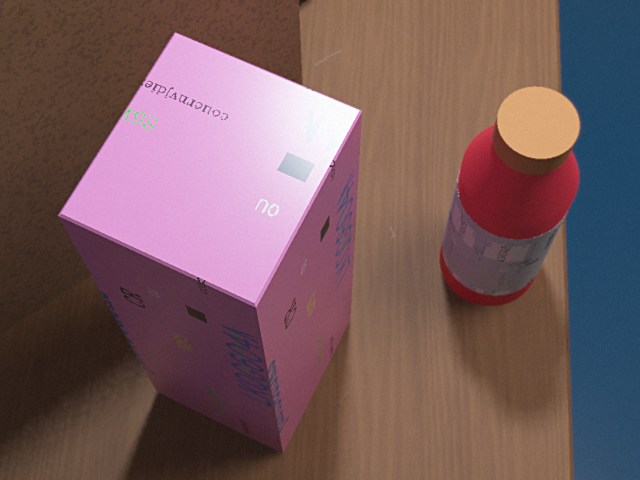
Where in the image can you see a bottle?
(511,197)

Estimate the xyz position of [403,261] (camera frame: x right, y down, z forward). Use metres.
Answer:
(0.040, 0.010, 0.518)

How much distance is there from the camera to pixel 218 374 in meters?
0.401

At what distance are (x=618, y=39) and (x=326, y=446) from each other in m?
1.060

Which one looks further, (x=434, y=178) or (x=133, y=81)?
(x=434, y=178)

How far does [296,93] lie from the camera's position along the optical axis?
0.328 metres

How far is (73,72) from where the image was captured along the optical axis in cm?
38.2

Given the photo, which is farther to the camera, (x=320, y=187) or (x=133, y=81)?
(x=133, y=81)

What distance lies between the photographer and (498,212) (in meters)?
0.421

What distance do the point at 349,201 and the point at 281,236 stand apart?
0.217ft

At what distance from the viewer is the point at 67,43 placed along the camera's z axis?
36.7 cm

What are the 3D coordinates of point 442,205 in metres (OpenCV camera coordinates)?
(0.060, -0.017, 0.530)

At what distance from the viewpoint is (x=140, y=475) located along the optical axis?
479mm

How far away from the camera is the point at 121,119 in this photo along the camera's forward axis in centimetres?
32.5

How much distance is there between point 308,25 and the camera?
0.572m

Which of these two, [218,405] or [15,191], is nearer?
[15,191]

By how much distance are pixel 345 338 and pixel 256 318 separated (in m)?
0.196

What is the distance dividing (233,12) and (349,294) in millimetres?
131
